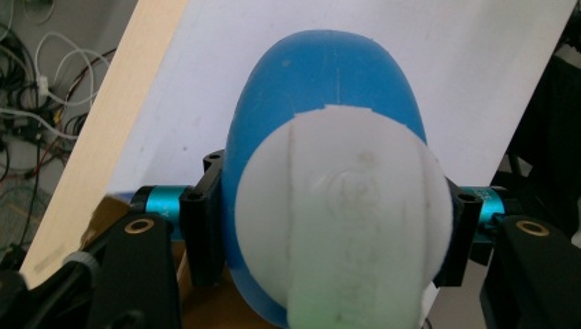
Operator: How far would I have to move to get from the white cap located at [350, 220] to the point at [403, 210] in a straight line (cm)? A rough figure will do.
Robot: 1 centimetre
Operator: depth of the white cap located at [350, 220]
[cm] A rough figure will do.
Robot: 5 centimetres
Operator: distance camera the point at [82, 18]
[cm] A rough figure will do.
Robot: 129 centimetres
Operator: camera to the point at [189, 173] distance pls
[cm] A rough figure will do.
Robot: 44 centimetres
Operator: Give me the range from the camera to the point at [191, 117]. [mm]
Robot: 442 millimetres
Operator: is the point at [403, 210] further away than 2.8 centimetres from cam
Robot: yes
